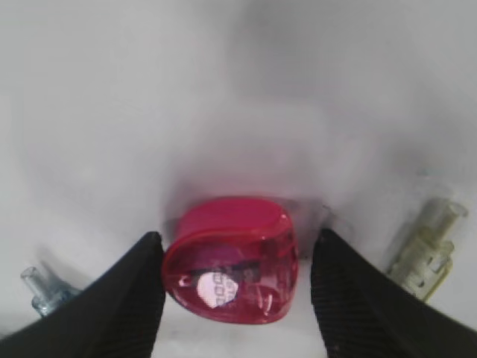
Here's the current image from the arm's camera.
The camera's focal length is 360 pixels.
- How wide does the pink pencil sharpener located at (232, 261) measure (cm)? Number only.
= 4.0
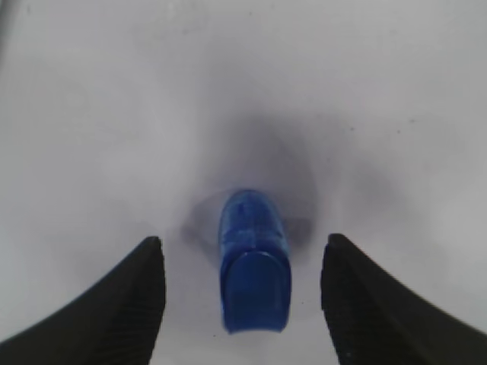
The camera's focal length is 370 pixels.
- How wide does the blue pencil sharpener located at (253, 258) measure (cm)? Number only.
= 1.8
